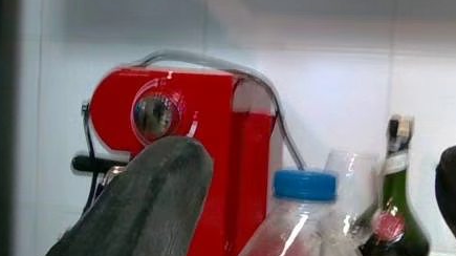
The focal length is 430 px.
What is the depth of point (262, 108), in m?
0.52
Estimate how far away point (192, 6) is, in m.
0.68
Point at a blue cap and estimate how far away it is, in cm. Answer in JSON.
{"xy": [292, 185], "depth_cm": 19.2}
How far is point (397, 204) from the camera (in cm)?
53.7
